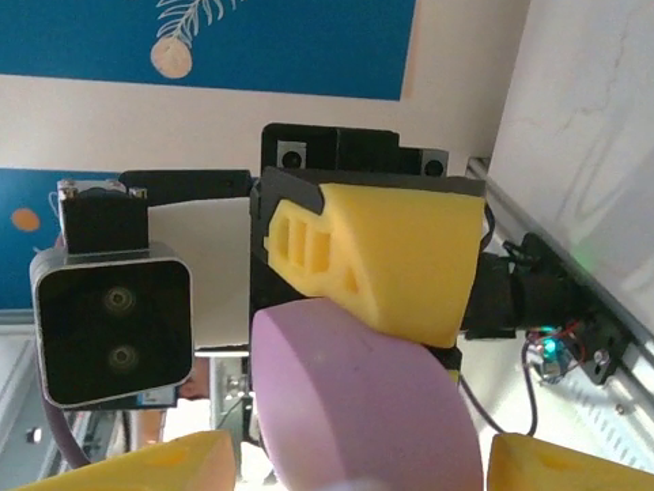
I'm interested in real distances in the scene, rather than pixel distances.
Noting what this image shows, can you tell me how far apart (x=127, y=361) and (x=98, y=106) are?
63.5 centimetres

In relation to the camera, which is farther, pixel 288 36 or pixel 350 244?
pixel 288 36

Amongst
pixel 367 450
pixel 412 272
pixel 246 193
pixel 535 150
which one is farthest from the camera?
pixel 535 150

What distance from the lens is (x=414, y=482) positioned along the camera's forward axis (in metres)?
0.074

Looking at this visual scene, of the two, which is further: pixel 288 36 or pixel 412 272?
pixel 288 36

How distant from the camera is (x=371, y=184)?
11.5 cm

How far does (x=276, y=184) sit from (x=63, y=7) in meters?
0.647

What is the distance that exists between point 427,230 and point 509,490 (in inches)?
1.85

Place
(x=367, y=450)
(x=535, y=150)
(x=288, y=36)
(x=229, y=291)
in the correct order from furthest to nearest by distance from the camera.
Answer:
(x=288, y=36) > (x=535, y=150) > (x=229, y=291) > (x=367, y=450)

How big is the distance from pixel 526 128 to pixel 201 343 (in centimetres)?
58.4

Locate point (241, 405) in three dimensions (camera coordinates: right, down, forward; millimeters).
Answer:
(-166, 313, 1040)

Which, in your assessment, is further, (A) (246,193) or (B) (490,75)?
(B) (490,75)

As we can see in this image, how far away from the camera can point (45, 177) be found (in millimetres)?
742

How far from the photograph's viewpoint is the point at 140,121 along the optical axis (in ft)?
2.371

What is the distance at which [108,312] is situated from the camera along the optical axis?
0.152 m

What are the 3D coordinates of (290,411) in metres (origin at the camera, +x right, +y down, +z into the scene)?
(-0.006, 0.028, 0.090)

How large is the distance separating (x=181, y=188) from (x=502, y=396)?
1.966 feet

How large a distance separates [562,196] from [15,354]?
4951mm

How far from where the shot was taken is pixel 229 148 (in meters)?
0.756

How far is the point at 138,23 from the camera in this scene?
66.4cm

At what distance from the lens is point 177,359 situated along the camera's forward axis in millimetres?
163

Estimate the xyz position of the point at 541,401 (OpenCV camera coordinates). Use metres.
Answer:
(0.254, 0.185, 0.612)

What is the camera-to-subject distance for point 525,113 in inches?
25.96
